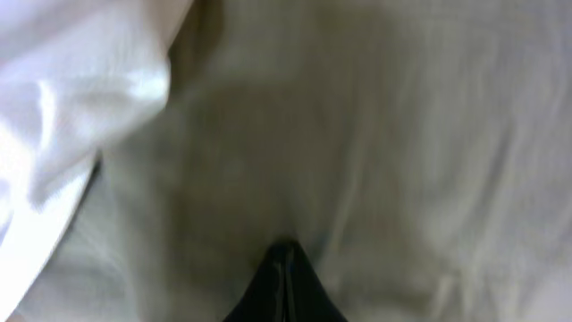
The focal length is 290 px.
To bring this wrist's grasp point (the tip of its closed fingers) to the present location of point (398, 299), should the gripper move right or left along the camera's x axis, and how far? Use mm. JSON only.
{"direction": "right", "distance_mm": 38}

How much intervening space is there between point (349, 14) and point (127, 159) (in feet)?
0.284

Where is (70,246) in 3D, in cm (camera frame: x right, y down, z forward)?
(-7.2, 2.9, 9.7)

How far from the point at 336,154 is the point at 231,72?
0.043m

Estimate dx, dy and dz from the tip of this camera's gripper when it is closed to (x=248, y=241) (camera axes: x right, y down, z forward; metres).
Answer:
(-0.012, -0.007, 0.003)

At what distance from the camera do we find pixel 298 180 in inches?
3.73

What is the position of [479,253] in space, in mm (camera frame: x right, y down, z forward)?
(65, 31, 95)

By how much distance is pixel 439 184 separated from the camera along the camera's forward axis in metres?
0.094

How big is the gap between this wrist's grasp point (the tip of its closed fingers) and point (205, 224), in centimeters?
2.9

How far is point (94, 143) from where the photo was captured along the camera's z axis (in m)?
0.092

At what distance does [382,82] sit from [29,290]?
137 mm

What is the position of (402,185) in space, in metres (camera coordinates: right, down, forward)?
(0.039, 0.008, 0.094)

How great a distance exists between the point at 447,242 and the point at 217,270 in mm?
77

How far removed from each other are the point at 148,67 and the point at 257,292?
0.074 meters

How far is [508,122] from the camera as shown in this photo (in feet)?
0.309

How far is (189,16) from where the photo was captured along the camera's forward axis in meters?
0.093

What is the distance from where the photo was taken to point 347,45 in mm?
93

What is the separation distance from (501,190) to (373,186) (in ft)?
0.139

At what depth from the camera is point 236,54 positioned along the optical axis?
3.67 inches

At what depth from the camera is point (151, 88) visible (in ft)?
0.302

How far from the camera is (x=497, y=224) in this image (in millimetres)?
94
